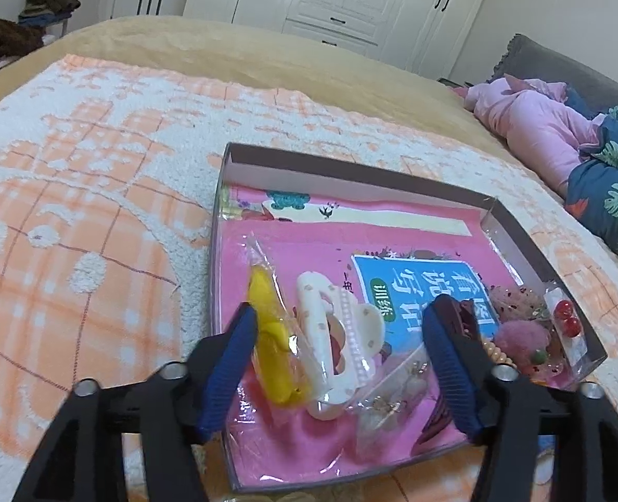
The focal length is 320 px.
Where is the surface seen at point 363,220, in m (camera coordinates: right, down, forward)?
(0.047, -0.026, 0.274)

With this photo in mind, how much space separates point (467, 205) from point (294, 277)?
230mm

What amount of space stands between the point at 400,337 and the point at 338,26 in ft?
8.527

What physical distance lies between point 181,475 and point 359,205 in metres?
0.265

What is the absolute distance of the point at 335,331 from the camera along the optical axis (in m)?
0.154

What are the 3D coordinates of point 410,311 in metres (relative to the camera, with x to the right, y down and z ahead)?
(0.069, 0.043, 0.211)

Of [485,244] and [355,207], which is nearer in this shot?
[355,207]

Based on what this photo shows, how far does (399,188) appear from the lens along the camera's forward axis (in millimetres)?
295

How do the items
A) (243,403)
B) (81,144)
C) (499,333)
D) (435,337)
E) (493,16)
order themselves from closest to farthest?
1. (435,337)
2. (243,403)
3. (499,333)
4. (81,144)
5. (493,16)

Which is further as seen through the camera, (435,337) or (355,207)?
(355,207)

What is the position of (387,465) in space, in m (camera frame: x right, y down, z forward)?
(0.028, 0.083, 0.100)

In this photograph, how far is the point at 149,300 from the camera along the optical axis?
0.522 feet

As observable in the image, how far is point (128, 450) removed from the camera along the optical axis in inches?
4.02

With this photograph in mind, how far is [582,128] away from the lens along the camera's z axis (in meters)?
0.611

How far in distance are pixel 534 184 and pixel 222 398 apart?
0.770 meters

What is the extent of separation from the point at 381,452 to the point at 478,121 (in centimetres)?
126.1

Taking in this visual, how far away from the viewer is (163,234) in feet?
0.642

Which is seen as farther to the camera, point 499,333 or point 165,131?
point 165,131

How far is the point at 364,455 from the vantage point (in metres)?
0.132

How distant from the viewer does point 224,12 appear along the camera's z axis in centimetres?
184.5

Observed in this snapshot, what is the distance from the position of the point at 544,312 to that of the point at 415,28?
2.774 m

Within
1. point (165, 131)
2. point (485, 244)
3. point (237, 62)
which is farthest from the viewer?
point (237, 62)

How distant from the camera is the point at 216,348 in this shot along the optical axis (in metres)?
0.087
